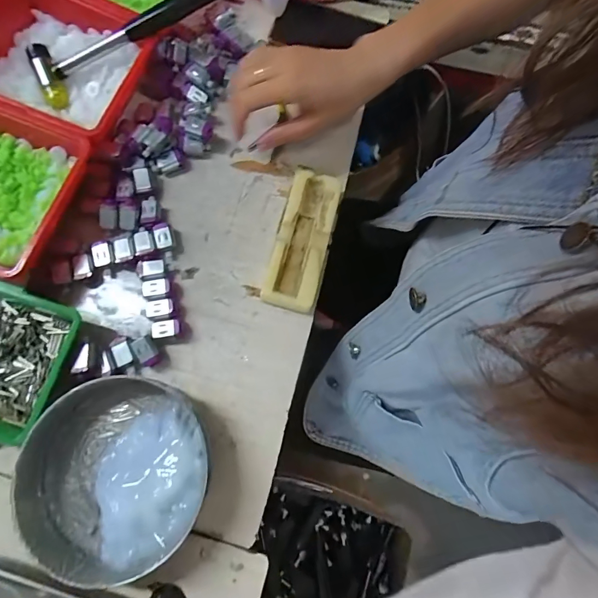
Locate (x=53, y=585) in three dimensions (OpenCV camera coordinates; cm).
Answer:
(-17.0, 19.7, 26.2)

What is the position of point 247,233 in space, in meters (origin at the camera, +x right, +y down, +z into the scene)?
(-0.053, -0.068, 0.375)

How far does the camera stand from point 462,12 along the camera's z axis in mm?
323

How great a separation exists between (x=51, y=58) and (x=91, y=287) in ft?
0.816

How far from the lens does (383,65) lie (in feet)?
1.059

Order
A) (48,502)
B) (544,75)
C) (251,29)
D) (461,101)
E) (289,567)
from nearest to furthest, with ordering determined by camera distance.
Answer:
(544,75) → (48,502) → (251,29) → (289,567) → (461,101)

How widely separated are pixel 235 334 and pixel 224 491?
131 mm

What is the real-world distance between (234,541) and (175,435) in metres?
0.097

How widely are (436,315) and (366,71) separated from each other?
222 millimetres

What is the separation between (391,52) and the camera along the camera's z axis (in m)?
0.322

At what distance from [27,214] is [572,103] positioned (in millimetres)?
416

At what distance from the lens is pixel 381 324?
0.317 m

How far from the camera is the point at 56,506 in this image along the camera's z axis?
0.313 metres

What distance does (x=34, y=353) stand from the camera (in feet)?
1.016

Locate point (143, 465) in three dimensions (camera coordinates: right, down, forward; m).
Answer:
(-0.127, 0.134, 0.306)

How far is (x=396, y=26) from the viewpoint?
330mm

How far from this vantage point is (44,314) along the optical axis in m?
0.314

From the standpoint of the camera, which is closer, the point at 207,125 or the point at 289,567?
the point at 207,125

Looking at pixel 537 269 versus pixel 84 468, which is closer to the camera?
pixel 537 269

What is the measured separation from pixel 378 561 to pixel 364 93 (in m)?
0.697

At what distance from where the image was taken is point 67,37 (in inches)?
14.80

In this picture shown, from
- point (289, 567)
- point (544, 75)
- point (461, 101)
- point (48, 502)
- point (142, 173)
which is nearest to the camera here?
point (544, 75)
